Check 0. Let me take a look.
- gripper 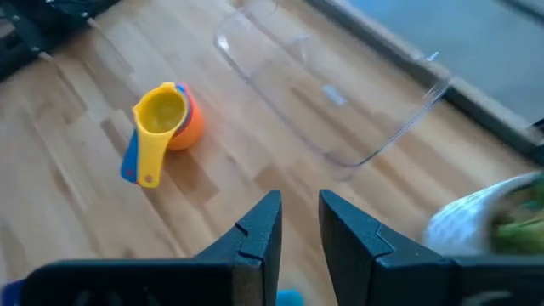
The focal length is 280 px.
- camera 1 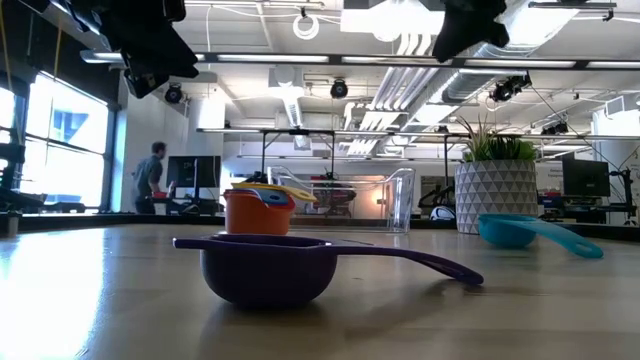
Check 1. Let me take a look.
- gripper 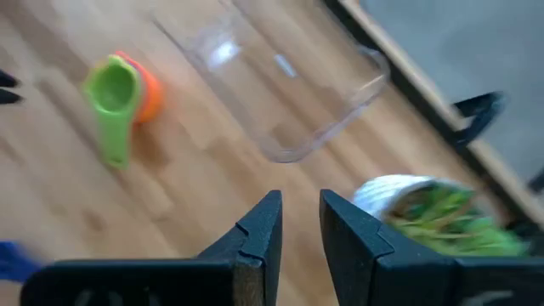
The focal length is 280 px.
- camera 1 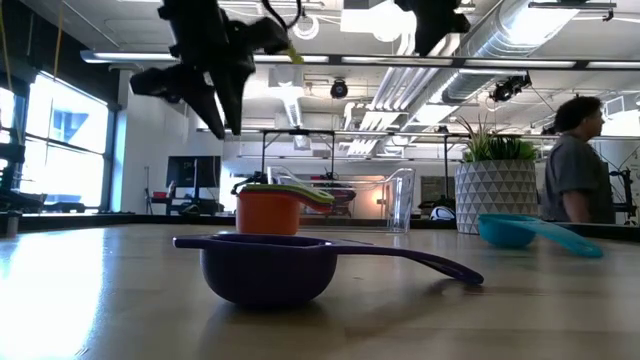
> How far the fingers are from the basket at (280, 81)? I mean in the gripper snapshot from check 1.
0.330 metres.
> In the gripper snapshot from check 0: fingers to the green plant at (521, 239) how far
0.200 metres.
